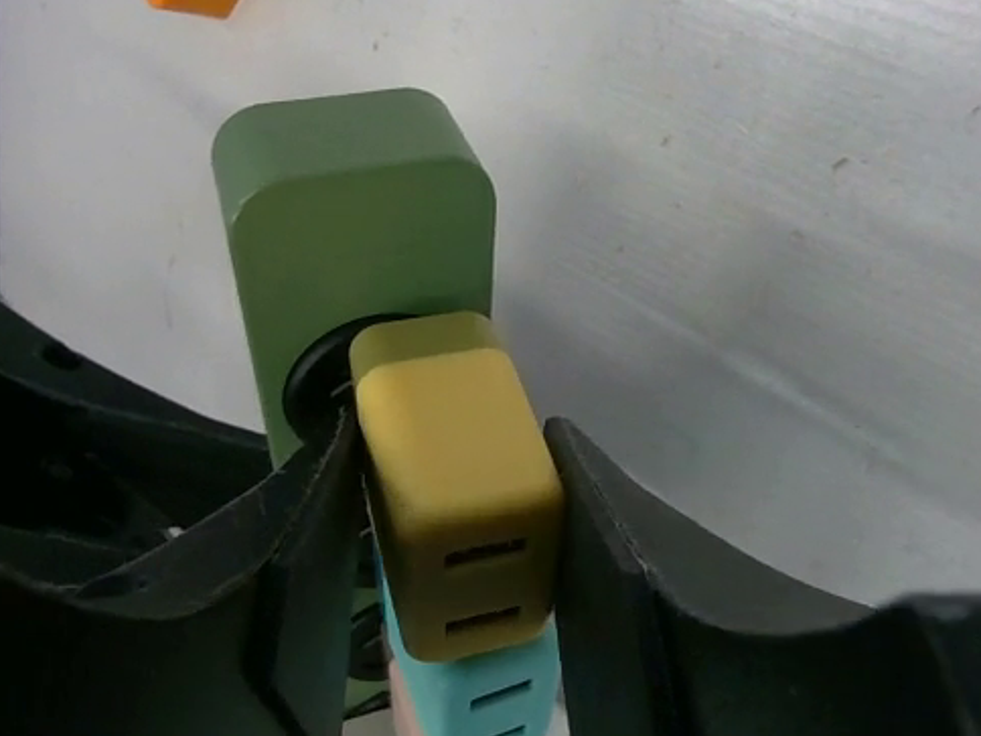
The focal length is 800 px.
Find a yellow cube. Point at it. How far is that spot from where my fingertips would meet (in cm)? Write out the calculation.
Where the fingertips would meet: pixel (456, 437), depth ≈ 14.9 cm
Yellow cube: pixel (469, 501), depth ≈ 11.5 cm
Forward = object depth - fingertip depth = 11.5 - 14.9 = -3.4 cm
Right of the fingertips ≈ 0.2 cm
Down from the fingertips ≈ 0.5 cm
Distance = √(forward² + right² + down²) = √((-3.4)² + 0.2² + 0.5²) = 3.4 cm
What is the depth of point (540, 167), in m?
0.234
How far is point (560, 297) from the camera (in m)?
0.236
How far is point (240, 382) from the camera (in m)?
0.373
